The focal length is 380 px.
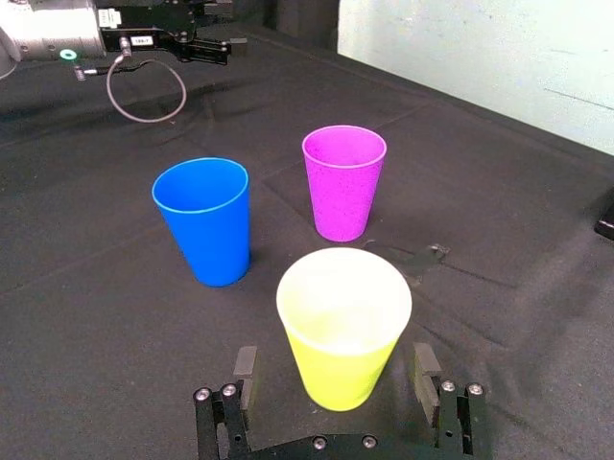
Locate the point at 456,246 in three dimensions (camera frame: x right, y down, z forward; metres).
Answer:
(0.124, 0.009, 0.321)

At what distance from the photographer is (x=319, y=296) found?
213 mm

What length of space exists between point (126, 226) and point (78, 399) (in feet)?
0.533

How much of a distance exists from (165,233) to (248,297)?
0.364 ft

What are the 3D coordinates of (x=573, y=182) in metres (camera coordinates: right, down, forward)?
(0.271, -0.055, 0.387)

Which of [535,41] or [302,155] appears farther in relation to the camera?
[535,41]

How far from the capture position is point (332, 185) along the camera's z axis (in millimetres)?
278

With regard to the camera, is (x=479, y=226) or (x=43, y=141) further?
(x=43, y=141)

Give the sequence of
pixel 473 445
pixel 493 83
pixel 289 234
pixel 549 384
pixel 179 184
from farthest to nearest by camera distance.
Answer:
pixel 493 83
pixel 289 234
pixel 179 184
pixel 549 384
pixel 473 445

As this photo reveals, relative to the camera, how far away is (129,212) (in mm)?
361

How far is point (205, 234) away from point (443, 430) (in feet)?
0.570

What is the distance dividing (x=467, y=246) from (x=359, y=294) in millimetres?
153

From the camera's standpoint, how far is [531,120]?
73.2cm

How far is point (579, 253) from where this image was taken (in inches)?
12.33

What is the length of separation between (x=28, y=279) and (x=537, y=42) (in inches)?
32.25

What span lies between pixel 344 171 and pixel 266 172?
0.161 m

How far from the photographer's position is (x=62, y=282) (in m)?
0.297

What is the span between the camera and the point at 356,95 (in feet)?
1.822

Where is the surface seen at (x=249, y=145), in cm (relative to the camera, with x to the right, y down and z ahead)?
(-7.3, -10.9, 45.2)

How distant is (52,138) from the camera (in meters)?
0.472

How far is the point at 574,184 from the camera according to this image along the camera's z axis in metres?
0.384

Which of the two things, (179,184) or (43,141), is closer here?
(179,184)

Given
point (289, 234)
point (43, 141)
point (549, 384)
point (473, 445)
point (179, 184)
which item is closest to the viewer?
point (473, 445)
